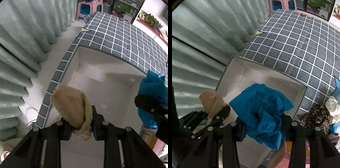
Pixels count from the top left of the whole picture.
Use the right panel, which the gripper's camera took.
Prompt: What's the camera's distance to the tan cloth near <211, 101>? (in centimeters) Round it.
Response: The tan cloth near <211, 101> sits about 14 cm away.

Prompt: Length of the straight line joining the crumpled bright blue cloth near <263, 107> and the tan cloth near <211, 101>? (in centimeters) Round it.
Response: Looks like 11 cm.

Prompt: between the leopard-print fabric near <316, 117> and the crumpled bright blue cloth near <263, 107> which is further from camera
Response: The farther one is the leopard-print fabric.

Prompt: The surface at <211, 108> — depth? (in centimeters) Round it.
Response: Roughly 14 cm.

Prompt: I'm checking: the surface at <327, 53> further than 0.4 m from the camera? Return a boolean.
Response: false

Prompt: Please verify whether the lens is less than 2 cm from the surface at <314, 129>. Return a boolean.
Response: false

